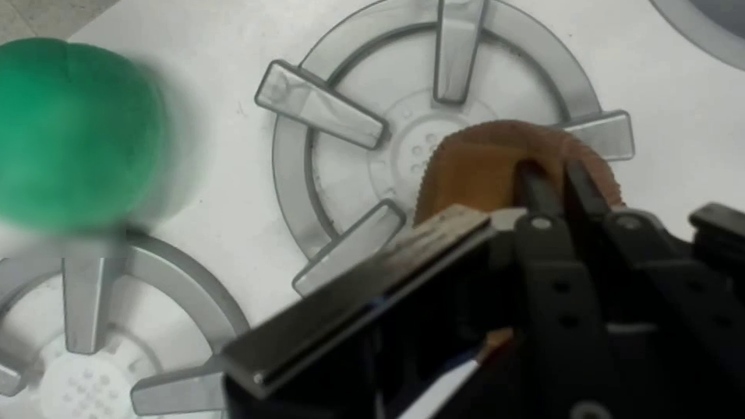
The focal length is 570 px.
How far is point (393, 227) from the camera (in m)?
0.211
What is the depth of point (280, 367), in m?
0.084
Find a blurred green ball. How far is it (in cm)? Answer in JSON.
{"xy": [58, 133], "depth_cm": 17.7}
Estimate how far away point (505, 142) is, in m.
0.179
